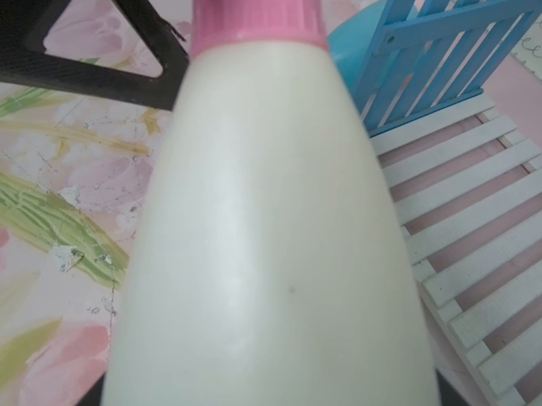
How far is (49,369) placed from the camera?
0.794 feet

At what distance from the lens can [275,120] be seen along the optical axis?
6.0 centimetres

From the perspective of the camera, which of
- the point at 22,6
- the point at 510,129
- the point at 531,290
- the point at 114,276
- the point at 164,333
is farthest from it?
the point at 510,129

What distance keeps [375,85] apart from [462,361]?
8.29 inches

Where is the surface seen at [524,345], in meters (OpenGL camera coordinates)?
(0.189, -0.097, -0.273)

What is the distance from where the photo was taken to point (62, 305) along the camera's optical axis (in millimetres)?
260

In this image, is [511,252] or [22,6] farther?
[511,252]

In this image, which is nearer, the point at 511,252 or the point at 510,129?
the point at 511,252

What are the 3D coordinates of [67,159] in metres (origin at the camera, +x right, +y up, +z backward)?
(-0.187, 0.039, -0.311)

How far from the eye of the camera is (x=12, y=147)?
1.012 feet

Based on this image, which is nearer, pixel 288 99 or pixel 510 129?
pixel 288 99

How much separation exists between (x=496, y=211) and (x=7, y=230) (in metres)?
0.422

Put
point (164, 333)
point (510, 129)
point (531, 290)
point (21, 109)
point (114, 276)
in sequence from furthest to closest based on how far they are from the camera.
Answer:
point (510, 129) > point (21, 109) > point (531, 290) > point (114, 276) > point (164, 333)

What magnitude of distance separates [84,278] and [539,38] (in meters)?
0.605

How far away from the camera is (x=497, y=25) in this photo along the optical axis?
0.960 ft

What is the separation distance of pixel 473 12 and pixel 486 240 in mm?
180

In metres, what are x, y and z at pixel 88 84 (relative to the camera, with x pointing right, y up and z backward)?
(-0.063, 0.039, -0.115)

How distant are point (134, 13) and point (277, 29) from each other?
0.263 feet

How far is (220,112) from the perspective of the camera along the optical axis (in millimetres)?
61

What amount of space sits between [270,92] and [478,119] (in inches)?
15.88

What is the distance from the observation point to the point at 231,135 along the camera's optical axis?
5.9cm

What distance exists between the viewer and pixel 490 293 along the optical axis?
29.1 centimetres

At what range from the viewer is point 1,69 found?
0.110 meters
